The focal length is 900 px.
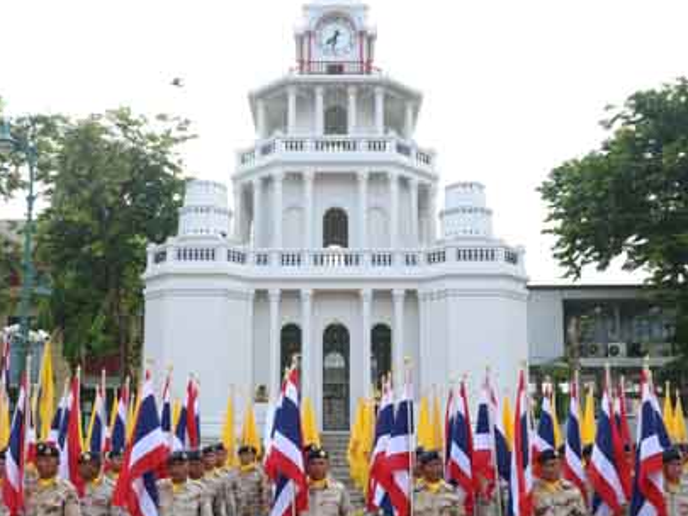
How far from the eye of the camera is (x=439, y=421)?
1315 centimetres

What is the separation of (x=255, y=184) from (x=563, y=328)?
16.3 meters

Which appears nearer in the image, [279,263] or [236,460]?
[236,460]

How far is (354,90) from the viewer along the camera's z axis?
31917mm

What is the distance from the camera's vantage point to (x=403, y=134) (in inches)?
1329

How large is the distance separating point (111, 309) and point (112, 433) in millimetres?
17834

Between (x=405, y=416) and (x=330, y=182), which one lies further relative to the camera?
(x=330, y=182)

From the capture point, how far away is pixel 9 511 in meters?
8.88

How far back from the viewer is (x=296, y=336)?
28158mm

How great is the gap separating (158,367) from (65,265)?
5.41m

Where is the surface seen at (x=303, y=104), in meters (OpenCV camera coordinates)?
(-1.48, -5.55, 32.91)

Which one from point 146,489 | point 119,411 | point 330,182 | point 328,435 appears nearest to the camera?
point 146,489

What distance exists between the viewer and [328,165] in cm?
3050

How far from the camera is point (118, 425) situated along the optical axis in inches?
476

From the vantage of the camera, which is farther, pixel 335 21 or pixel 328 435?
pixel 335 21

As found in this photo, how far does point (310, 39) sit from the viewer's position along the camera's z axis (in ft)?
109

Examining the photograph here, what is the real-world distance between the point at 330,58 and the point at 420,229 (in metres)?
7.04

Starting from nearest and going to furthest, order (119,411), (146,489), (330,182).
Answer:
(146,489)
(119,411)
(330,182)

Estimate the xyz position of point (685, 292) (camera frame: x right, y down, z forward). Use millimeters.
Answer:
(10833, 1114, 28696)

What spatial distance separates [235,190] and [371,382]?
957 centimetres

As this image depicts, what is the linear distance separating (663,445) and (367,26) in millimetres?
26851

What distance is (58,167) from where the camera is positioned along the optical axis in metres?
27.8

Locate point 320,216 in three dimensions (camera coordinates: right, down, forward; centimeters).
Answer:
(-81, -141, 3072)
